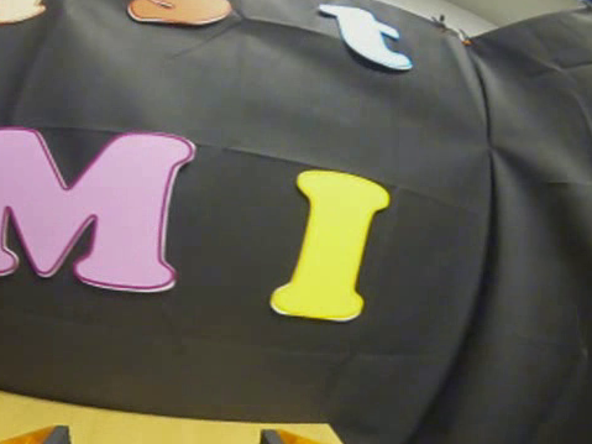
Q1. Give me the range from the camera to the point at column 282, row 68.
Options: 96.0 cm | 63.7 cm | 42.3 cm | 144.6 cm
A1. 63.7 cm

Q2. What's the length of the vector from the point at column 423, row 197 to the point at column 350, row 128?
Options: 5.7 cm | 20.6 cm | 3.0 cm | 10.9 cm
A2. 20.6 cm

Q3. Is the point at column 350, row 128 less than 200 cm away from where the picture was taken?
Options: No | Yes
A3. Yes

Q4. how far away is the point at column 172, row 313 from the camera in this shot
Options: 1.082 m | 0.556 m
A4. 0.556 m

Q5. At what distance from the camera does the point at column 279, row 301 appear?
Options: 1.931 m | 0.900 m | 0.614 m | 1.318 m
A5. 0.614 m

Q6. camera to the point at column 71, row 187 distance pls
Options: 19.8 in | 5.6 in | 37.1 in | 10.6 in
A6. 19.8 in

